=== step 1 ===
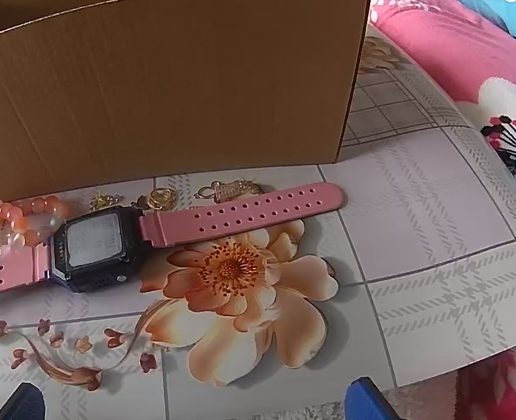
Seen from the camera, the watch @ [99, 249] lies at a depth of 0.165 meters.
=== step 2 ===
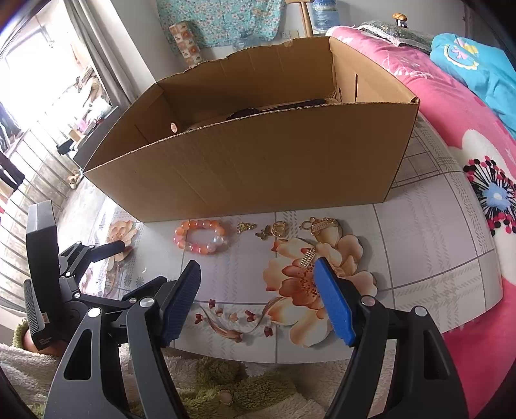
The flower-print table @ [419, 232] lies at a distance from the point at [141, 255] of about 0.307 meters.
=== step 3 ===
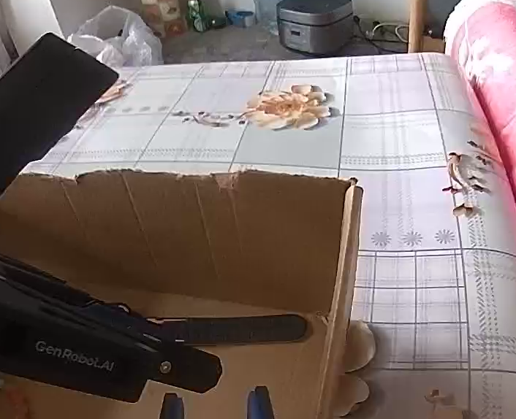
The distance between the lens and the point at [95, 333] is 0.121 meters.
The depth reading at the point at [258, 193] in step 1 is 0.212 meters.
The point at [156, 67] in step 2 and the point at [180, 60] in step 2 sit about 0.382 meters from each other.
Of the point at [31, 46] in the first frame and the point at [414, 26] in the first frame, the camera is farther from the point at [414, 26] in the first frame.
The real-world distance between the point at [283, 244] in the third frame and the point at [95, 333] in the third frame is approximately 0.144 meters.
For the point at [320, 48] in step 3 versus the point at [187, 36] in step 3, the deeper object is the point at [187, 36] in step 3.
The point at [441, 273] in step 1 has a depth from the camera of 0.175 meters.
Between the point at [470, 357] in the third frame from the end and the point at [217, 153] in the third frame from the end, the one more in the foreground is the point at [470, 357] in the third frame from the end.
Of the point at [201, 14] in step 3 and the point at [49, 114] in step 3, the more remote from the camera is the point at [201, 14] in step 3.
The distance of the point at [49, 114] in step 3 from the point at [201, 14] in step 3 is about 1.952 meters.
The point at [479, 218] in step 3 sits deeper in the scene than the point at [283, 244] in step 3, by 0.070 meters.
